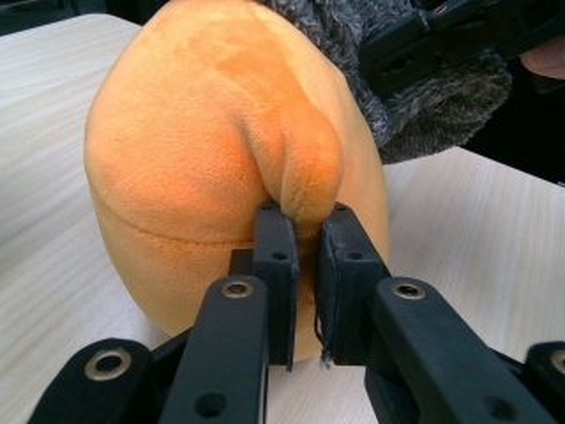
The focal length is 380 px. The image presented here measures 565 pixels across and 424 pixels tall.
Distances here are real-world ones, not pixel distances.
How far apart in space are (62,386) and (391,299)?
5.3 centimetres

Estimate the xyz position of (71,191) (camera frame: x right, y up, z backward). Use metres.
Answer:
(-0.131, 0.013, -0.232)

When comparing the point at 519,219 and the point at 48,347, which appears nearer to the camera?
the point at 48,347

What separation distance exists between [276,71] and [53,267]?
6.50 inches

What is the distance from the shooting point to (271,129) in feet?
0.294

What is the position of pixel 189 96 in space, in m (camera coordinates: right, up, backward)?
(-0.023, 0.029, -0.094)

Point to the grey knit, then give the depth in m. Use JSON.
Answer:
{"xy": [424, 106], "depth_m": 0.164}

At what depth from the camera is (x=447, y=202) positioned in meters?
0.280

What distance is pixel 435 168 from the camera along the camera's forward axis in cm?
30.8

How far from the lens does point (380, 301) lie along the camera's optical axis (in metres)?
0.069

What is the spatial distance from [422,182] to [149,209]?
0.241 metres

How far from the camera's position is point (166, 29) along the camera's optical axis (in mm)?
105

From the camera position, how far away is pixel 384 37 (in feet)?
0.489

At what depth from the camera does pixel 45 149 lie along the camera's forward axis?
0.844 feet

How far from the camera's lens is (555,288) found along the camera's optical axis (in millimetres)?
234

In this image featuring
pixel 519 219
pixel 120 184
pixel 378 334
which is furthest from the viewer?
pixel 519 219

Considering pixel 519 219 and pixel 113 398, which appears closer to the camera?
pixel 113 398

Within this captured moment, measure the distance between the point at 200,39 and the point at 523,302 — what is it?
0.224m
